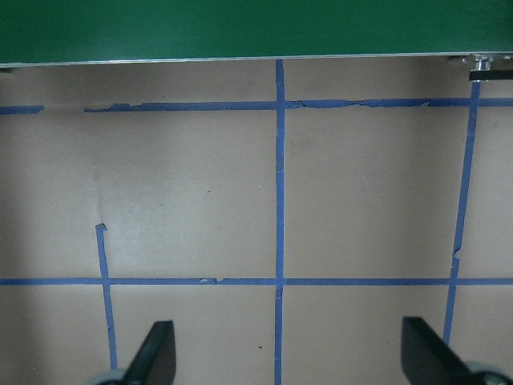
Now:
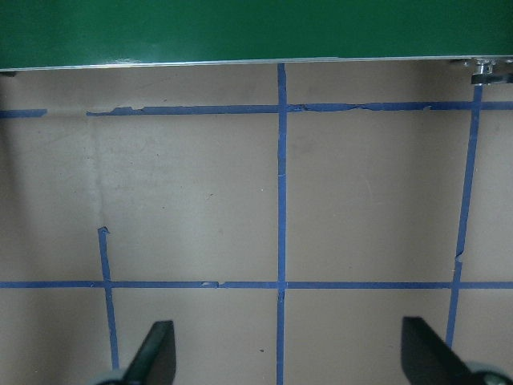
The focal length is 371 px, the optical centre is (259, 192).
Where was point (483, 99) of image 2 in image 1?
[481, 96]
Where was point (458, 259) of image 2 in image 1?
[456, 255]
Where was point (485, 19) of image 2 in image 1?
[483, 15]
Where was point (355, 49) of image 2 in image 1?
[353, 45]
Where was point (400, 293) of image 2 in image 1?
[398, 290]
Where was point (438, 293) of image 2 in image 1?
[435, 290]
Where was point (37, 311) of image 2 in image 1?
[35, 308]
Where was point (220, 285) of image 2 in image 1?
[219, 281]
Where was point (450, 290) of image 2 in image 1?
[447, 287]
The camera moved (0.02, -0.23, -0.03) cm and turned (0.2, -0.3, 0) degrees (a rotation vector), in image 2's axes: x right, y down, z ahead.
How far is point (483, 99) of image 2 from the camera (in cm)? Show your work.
Same point in image 1: (481, 96)
Lens distortion: small
With the camera's turn undone = (481, 96) rotated by (-0.2, 0.3, 0) degrees = (483, 97)
Parallax in y = 97 - 99 = -2 px, too small to triangulate
Depth ~ 45.6 cm
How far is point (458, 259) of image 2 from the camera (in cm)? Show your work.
Same point in image 1: (456, 255)
Lens distortion: small
With the camera's turn undone = (456, 255) rotated by (-0.2, 0.3, 0) degrees = (459, 257)
Parallax in y = 257 - 259 = -2 px, too small to triangulate
Depth ~ 50.2 cm
